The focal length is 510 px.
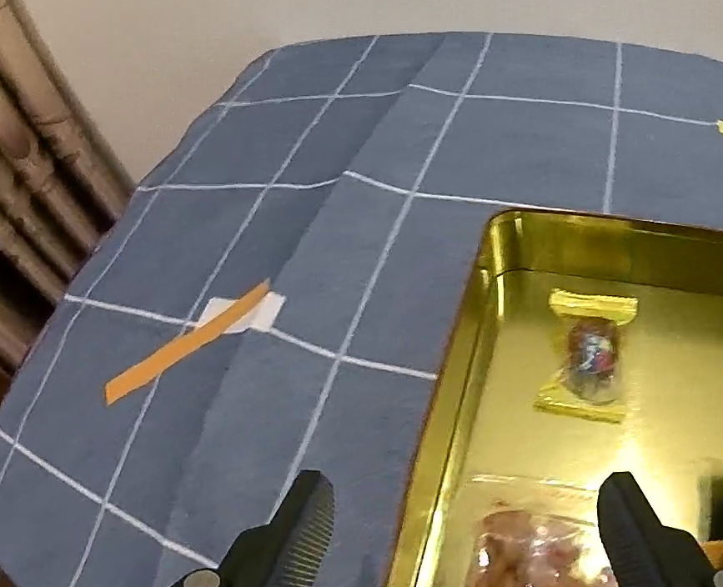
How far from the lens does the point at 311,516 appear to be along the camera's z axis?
9.6cm

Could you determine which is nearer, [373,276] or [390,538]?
[390,538]

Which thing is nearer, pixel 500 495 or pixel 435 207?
pixel 500 495

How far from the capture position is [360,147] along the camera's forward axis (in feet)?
1.275

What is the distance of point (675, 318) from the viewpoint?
0.227 m

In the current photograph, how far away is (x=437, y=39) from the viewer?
1.565 ft

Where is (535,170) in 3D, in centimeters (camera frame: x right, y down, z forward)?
(11.3, -8.4, 32.2)

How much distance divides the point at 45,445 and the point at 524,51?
50.9 cm

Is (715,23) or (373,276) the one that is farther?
(715,23)

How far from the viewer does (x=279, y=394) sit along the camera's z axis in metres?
0.261

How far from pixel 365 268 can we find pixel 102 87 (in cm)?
74.4

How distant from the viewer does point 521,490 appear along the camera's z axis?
0.184 m

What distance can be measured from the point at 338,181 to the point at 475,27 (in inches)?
10.27

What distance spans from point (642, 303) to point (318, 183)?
23.9 cm

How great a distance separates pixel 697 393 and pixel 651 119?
0.230 metres

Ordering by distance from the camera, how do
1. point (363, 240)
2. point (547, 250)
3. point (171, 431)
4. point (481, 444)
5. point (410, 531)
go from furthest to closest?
point (363, 240) → point (171, 431) → point (547, 250) → point (481, 444) → point (410, 531)

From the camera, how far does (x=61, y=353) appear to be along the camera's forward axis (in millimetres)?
354

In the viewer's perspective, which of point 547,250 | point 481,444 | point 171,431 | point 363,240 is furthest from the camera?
point 363,240

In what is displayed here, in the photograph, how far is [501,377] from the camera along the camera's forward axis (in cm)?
23.6

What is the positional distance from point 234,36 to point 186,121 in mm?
208

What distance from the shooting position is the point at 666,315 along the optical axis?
0.229 metres

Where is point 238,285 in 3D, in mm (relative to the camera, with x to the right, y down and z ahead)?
(-82, -6, 332)

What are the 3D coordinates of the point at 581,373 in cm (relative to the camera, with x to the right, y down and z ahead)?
(9.6, 3.5, 20.8)
